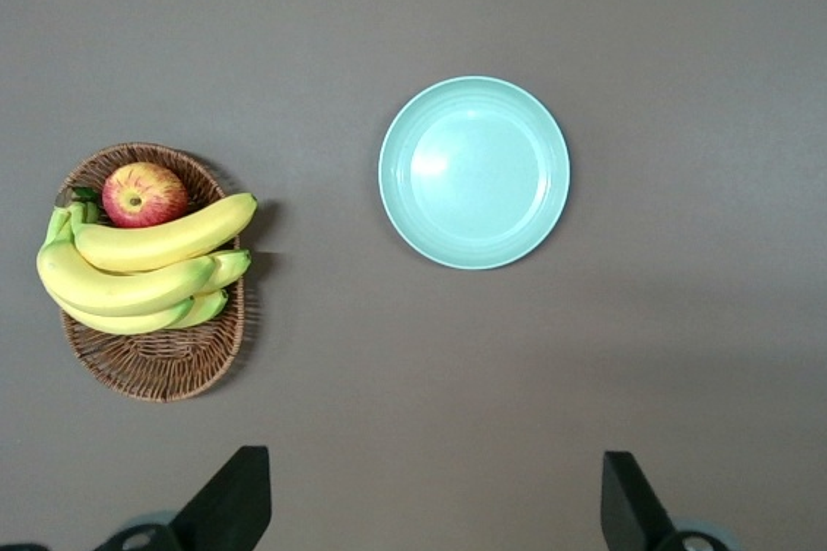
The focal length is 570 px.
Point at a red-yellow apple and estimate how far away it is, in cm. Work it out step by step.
Position in the image: (140, 196)
Edge pixels: (145, 162), (145, 225)
Apparent size = 225 - 162 = 63 px
Real size ~ 6.2 cm
Distance from the camera = focal length * real size / apparent size = 570 * 6.2 / 63 = 56.1 cm
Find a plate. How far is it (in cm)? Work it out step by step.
Position in the image: (475, 171)
Edge pixels: (474, 76), (474, 268)
Apparent size = 268 - 76 = 192 px
Real size ~ 19.7 cm
Distance from the camera = focal length * real size / apparent size = 570 * 19.7 / 192 = 58.5 cm
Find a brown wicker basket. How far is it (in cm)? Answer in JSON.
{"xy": [170, 364], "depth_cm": 63.3}
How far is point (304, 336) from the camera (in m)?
0.635
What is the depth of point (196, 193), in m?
0.599
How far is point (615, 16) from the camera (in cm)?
58.6
